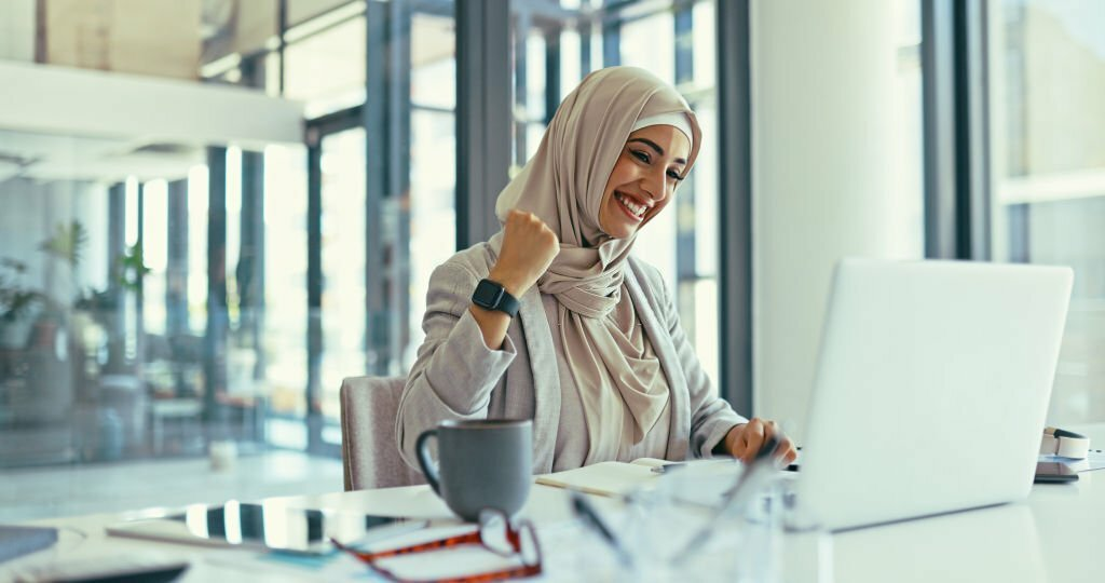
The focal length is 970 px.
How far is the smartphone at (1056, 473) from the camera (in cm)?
127.8
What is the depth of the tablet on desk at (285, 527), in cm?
85.3
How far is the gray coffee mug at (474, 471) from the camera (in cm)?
84.2
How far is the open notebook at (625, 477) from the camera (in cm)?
109.1
